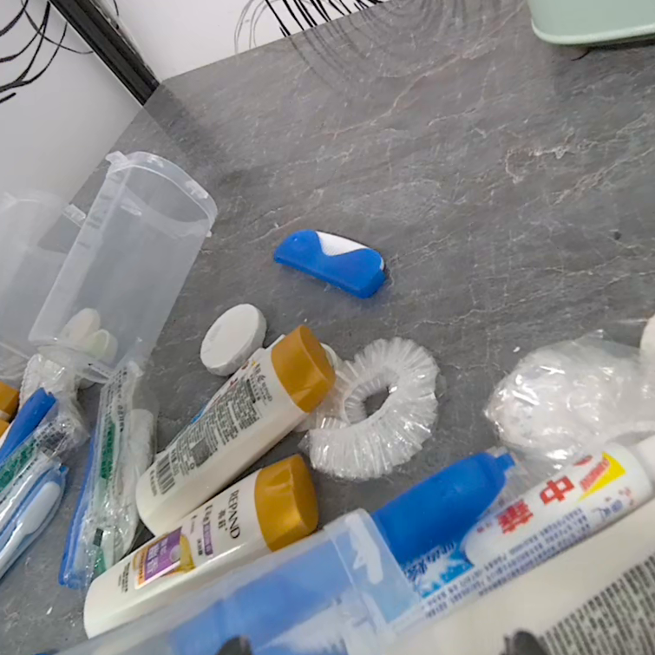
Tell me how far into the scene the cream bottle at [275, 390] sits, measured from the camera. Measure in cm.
Close to 27.4 cm.

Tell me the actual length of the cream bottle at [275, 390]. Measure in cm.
Best guess, 12.2 cm.

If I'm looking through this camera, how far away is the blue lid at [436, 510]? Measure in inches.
Depth: 7.5 in.

